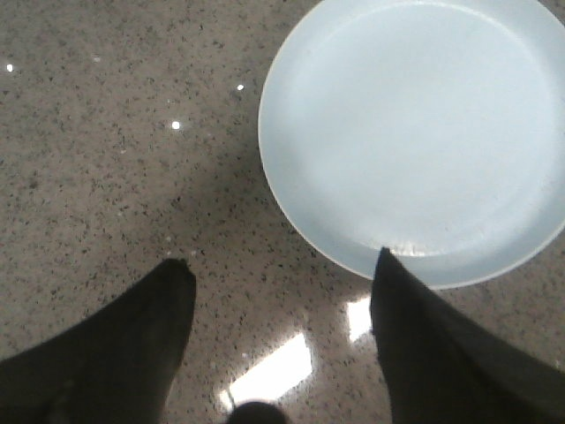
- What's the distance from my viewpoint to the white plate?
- 255 mm
